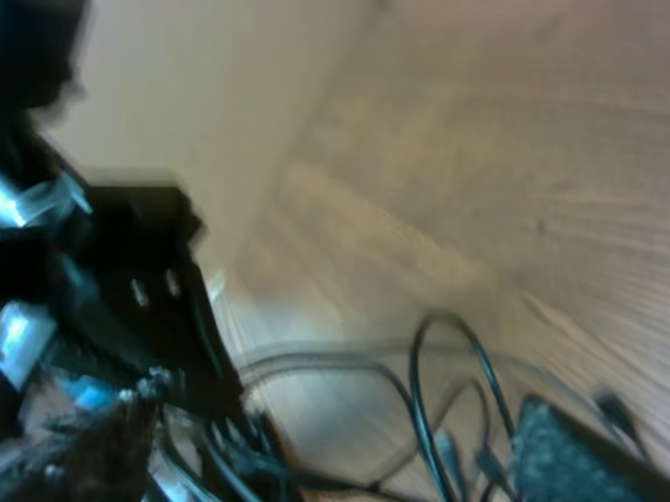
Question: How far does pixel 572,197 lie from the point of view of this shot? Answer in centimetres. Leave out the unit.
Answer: 45.4

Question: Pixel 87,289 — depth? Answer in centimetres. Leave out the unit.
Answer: 17.5

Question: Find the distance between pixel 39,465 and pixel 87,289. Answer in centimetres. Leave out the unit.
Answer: 12.8

